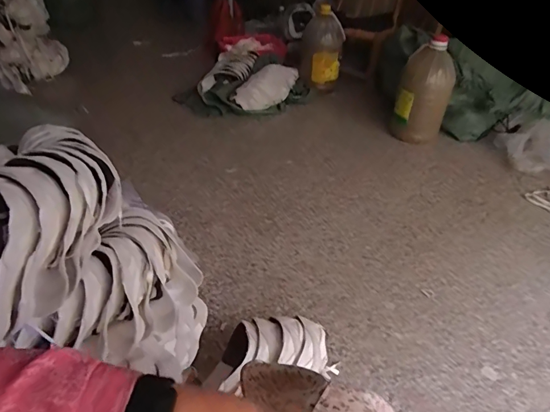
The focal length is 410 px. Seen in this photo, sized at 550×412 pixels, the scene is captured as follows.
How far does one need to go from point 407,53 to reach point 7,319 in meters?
1.773

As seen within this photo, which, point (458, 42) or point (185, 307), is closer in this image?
point (185, 307)

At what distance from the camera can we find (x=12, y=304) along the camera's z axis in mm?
460

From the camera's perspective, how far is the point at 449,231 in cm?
125.5

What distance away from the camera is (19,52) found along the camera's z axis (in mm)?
1546

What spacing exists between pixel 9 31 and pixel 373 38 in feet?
5.037

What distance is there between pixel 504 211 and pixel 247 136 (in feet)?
3.158

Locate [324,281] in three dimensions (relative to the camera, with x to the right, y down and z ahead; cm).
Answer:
(12.7, 19.5, 106.9)

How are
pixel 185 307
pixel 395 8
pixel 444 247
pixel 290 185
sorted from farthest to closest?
pixel 395 8 → pixel 290 185 → pixel 444 247 → pixel 185 307

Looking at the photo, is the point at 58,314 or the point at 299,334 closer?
the point at 58,314

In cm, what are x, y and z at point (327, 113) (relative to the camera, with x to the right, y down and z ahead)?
(23.2, -41.1, 183.9)

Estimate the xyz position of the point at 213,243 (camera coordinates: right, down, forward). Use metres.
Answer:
(-0.172, 0.105, 1.149)

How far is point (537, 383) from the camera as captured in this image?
87.7cm

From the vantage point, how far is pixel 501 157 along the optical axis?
1590 mm

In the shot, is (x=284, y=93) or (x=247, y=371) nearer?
(x=247, y=371)

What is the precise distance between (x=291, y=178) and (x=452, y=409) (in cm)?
84.8

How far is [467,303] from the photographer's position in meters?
1.037

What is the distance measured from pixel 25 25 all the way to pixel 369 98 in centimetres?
143.7

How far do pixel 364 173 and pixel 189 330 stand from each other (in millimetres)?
928

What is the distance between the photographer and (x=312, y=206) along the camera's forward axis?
1339 millimetres

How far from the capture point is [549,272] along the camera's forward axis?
44.83 inches

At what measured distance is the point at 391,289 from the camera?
1068mm

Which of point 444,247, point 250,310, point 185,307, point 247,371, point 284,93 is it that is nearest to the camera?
point 247,371
